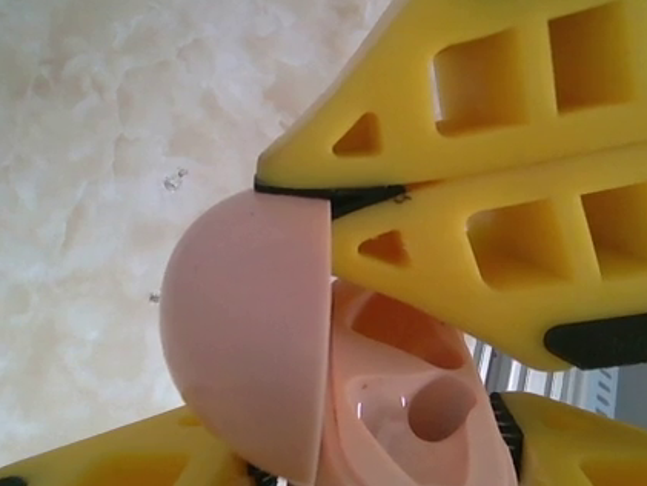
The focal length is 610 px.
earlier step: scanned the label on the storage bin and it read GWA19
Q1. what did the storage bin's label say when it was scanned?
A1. it said GWA19

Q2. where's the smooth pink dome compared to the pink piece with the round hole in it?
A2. the dome is just to the left of the piece with the hole.

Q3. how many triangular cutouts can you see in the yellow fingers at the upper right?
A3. two triangular cutouts

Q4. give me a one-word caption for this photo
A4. gripping

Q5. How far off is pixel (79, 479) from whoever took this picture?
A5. Maybe 70mm.

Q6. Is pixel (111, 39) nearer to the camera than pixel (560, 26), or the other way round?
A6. Going with pixel (560, 26).

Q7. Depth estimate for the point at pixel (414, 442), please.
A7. Its depth is about 72mm.

